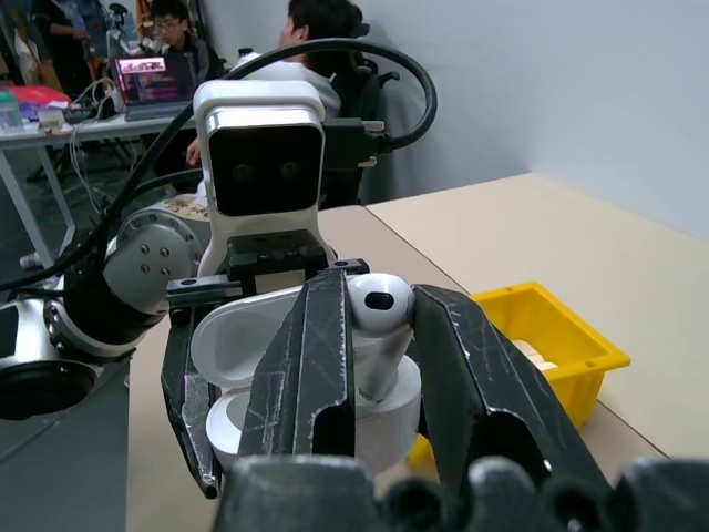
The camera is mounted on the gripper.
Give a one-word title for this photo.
Robotics
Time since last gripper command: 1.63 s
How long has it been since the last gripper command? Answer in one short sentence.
It has been 1.63 s since the last gripper command.
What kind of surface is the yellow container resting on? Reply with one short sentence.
It is resting on a smooth, pale beige tabletop.
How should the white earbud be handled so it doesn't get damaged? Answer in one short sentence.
Grip it lightly by its stem and avoid squeezing it hard.
Depth-wise, how much farther is point (698, 283) than point (327, 350)?
0.466 metres
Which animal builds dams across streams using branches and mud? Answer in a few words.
The beaver
